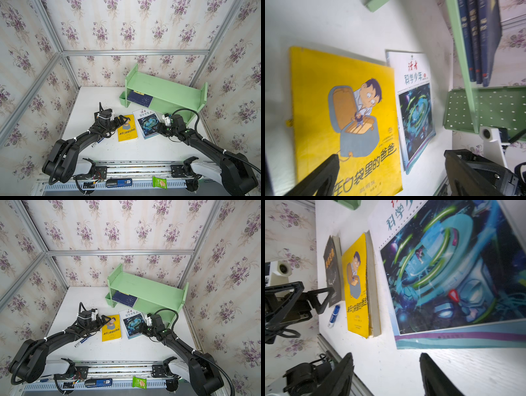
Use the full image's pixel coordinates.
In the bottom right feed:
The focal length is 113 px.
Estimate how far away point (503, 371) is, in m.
0.107
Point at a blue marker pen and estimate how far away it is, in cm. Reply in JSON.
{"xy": [334, 314], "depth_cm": 41.9}
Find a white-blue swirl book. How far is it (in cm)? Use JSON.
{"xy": [457, 269], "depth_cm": 12.8}
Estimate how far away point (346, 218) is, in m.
0.346
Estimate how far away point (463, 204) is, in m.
0.119
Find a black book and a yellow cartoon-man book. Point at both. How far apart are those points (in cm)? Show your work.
Black book: pixel (332, 271), depth ≈ 41.4 cm
Yellow cartoon-man book: pixel (357, 285), depth ≈ 27.7 cm
Gap in the image plane ≈ 13.9 cm
Depth gap = 41.4 - 27.7 = 13.7 cm
Total distance = √(gap in the image plane² + depth gap²) = √(13.9² + 13.7²) = 19.5 cm
